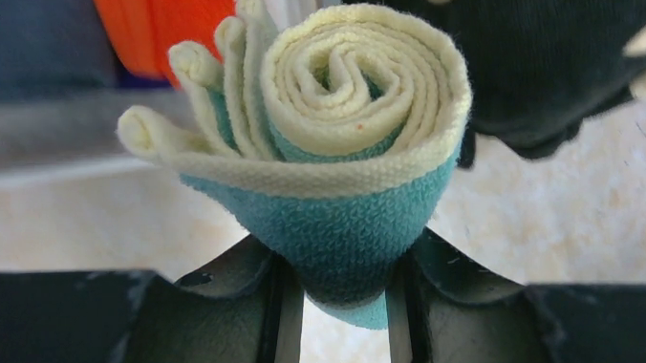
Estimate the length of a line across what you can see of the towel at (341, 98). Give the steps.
True size ≈ 5.8 cm
Edges: (247, 229), (403, 14)
Size in pixels = sqrt((403 - 247)^2 + (229 - 14)^2) = 266 px
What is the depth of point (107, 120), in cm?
26.1
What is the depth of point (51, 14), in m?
0.175
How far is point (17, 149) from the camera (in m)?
0.258
